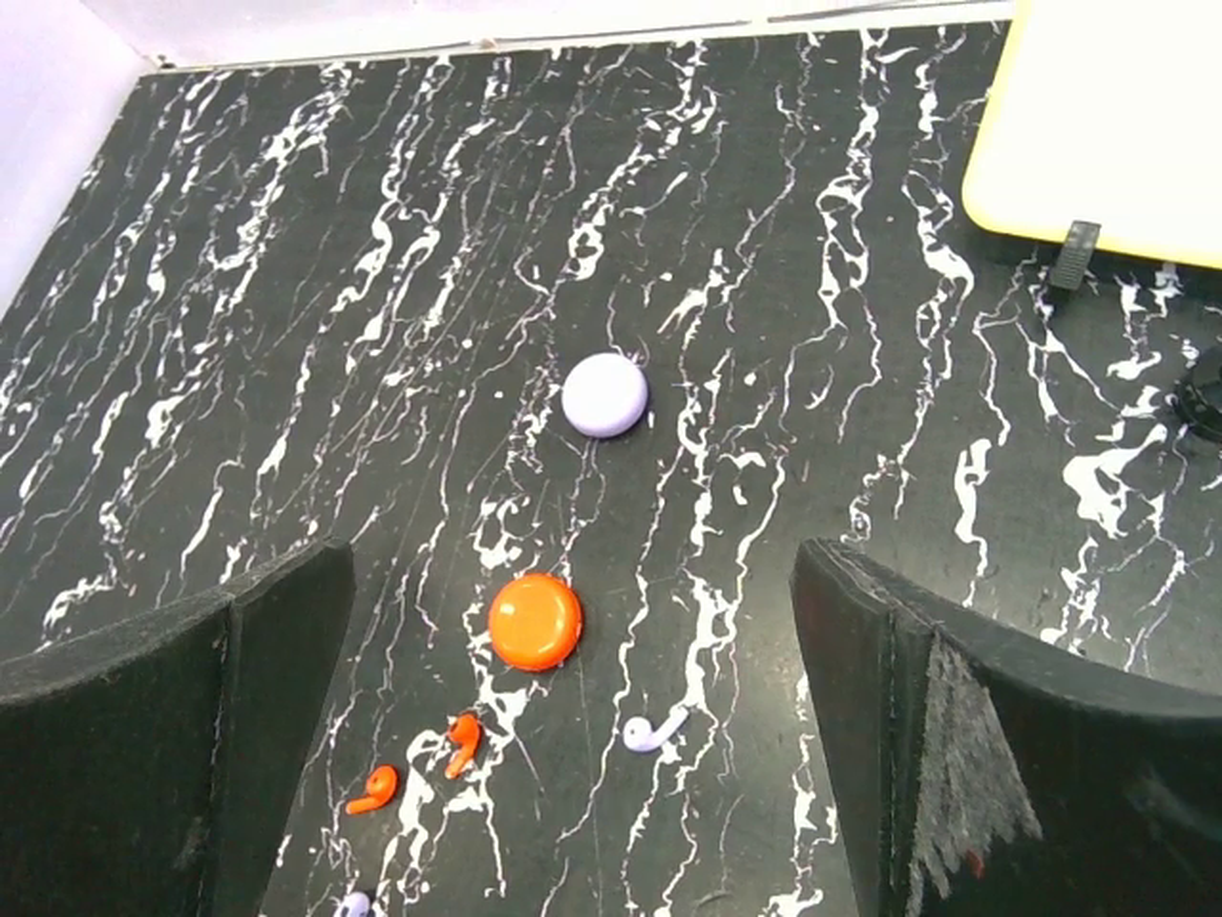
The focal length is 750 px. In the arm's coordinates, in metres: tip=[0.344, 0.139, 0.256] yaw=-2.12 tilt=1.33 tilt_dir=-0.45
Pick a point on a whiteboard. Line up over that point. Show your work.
Whiteboard: pixel (1127, 115)
Where the gripper would land: (762, 698)
Offset right in the image ≈ 0.197 m
Offset up in the image ≈ 0.234 m
Image right, in the arm's axes = (cos(yaw), sin(yaw)) = (cos(-2.12), sin(-2.12)) = (-0.522, -0.853)
Image up, in the arm's axes = (-sin(yaw), cos(yaw)) = (0.853, -0.522)
Move = offset right × image right + offset up × image up = 0.197 × (-0.522, -0.853) + 0.234 × (0.853, -0.522) = (0.097, -0.290) m
Goal = tip + move = (0.344, 0.139) + (0.097, -0.290) = (0.441, -0.151) m
Length of the move = √(0.097² + (-0.290)²) = 0.306 m
Already lined up (within 0.02 m)? 0.306 ≥ 0.02, so no
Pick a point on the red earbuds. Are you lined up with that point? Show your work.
Red earbuds: pixel (464, 740)
Where the gripper would land: (762, 698)
Offset right in the image ≈ -0.152 m
Offset up in the image ≈ -0.014 m
Image right, in the arm's axes = (cos(yaw), sin(yaw)) = (cos(-2.12), sin(-2.12)) = (-0.522, -0.853)
Image up, in the arm's axes = (-sin(yaw), cos(yaw)) = (0.853, -0.522)
Move = offset right × image right + offset up × image up = -0.152 × (-0.522, -0.853) + (-0.014) × (0.853, -0.522) = (0.067, 0.137) m
Goal = tip + move = (0.344, 0.139) + (0.067, 0.137) = (0.411, 0.276) m
Length of the move = √(0.067² + 0.137²) = 0.153 m
Lined up (within 0.02 m)? 0.153 ≥ 0.02, so no
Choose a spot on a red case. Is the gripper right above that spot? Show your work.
Red case: pixel (535, 621)
Where the gripper would land: (762, 698)
Offset right in the image ≈ -0.107 m
Offset up in the image ≈ 0.040 m
Image right, in the arm's axes = (cos(yaw), sin(yaw)) = (cos(-2.12), sin(-2.12)) = (-0.522, -0.853)
Image up, in the arm's axes = (-sin(yaw), cos(yaw)) = (0.853, -0.522)
Move = offset right × image right + offset up × image up = -0.107 × (-0.522, -0.853) + 0.040 × (0.853, -0.522) = (0.090, 0.070) m
Goal = tip + move = (0.344, 0.139) + (0.090, 0.070) = (0.434, 0.209) m
Length of the move = √(0.090² + 0.070²) = 0.114 m
Lined up (within 0.02 m)? 0.114 ≥ 0.02, so no
